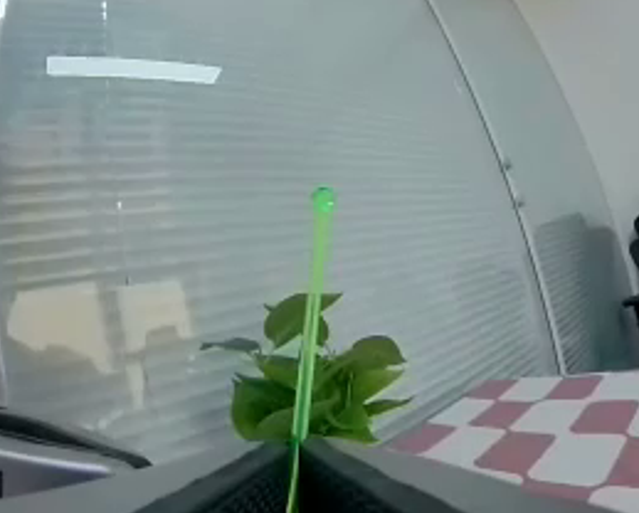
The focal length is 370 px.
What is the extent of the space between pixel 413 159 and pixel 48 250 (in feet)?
2.048

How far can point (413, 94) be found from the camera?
77.6 cm

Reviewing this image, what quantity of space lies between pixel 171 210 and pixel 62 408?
0.808ft

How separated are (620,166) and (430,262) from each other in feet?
5.552

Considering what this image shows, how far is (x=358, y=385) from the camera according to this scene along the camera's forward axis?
0.308 meters

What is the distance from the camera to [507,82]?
1.138 metres

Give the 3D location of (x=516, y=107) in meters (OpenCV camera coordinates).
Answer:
(0.660, -0.495, 1.123)

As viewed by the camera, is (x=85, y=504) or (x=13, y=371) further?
(x=13, y=371)

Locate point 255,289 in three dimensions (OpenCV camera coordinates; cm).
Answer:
(-7.9, 4.1, 45.7)

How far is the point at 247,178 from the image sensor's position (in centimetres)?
49.3

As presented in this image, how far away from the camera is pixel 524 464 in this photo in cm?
31.3

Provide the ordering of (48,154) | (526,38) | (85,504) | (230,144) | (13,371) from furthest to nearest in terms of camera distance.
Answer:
(526,38), (230,144), (48,154), (13,371), (85,504)

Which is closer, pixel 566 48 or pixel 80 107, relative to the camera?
pixel 80 107

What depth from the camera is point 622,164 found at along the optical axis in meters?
1.584

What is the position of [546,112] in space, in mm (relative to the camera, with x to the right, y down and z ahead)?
(898, -566, 1302)

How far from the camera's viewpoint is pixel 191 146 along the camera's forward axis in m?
0.458

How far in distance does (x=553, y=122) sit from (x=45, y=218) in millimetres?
1656

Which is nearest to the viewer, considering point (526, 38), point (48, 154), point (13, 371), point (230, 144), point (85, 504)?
point (85, 504)

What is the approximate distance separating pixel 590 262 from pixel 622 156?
0.869 metres

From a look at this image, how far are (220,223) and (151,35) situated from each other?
30.2 centimetres

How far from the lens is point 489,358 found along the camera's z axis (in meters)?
0.696

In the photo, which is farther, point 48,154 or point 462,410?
point 462,410

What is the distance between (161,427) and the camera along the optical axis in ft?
1.165
